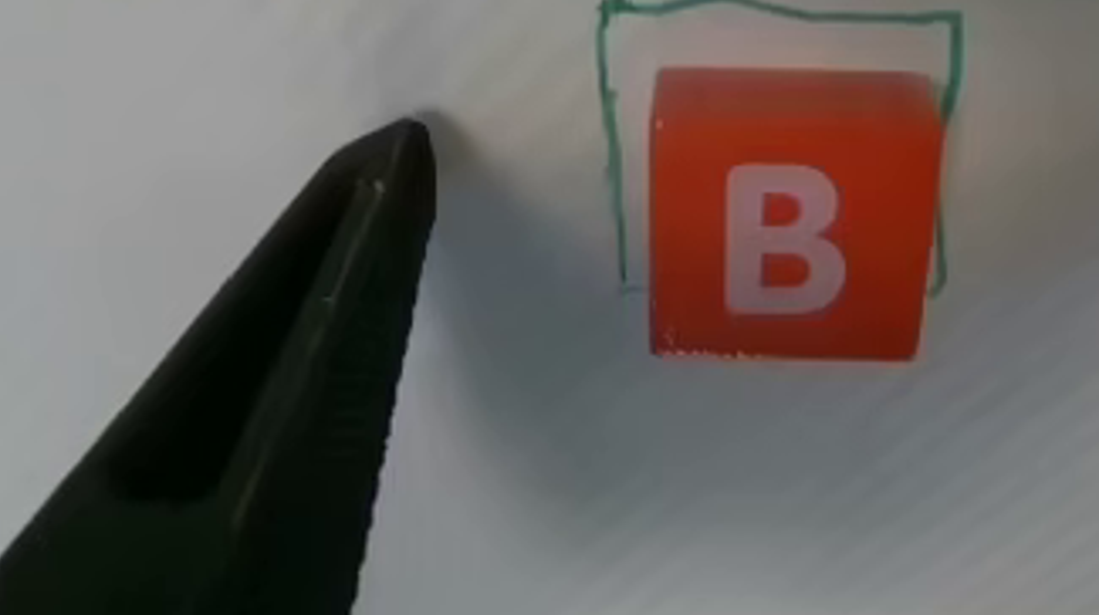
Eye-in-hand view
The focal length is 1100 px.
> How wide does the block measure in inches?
1.2 in wide.
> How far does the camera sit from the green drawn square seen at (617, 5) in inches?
Looks like 4.7 in.
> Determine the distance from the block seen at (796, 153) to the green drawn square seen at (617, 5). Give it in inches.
Just about 1.0 in.
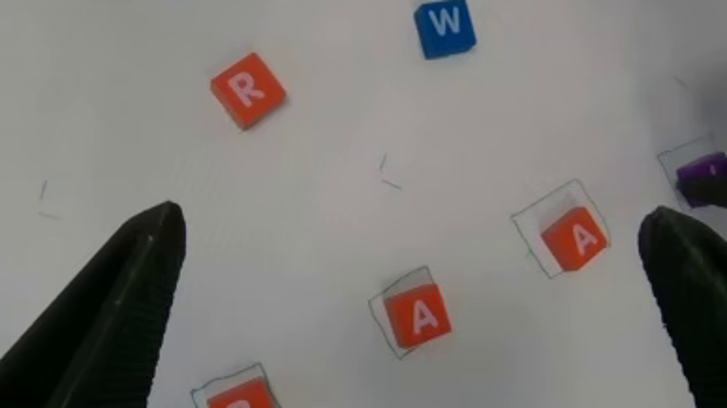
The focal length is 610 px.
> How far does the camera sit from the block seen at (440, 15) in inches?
Looks like 14.2 in.
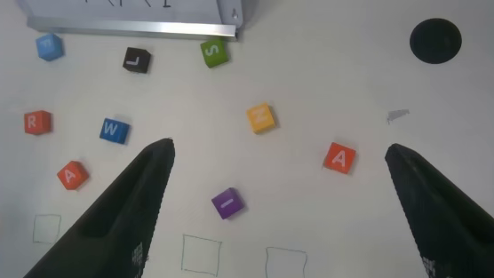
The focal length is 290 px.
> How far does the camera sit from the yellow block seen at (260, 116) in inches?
Looks like 14.3 in.
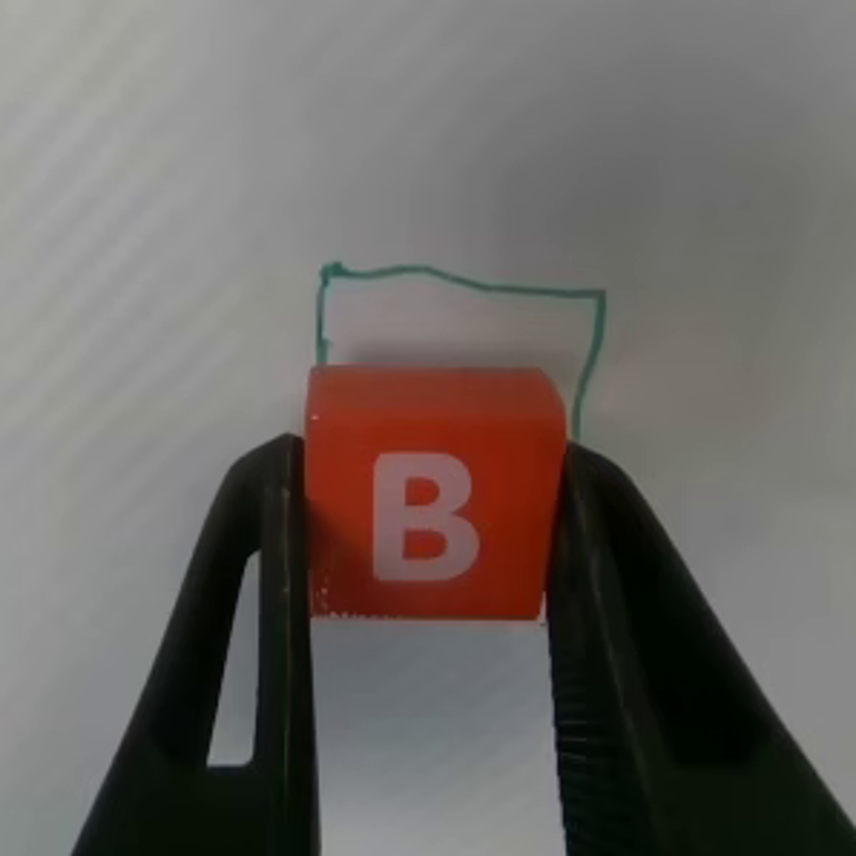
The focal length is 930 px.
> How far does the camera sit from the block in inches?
Looks like 4.3 in.
